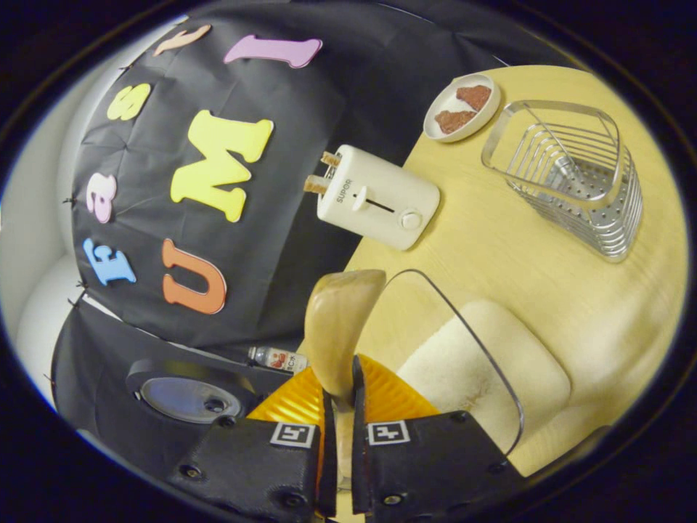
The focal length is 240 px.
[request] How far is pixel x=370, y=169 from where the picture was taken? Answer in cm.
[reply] Looks like 28.5 cm.
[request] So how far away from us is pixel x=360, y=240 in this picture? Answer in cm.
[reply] Estimated at 69.0 cm.
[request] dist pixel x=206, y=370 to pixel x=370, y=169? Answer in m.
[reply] Approximately 0.414 m.
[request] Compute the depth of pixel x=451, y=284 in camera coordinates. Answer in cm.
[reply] Approximately 26.9 cm.
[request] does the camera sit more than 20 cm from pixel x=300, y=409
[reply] no
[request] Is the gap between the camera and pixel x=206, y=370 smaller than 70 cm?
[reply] yes
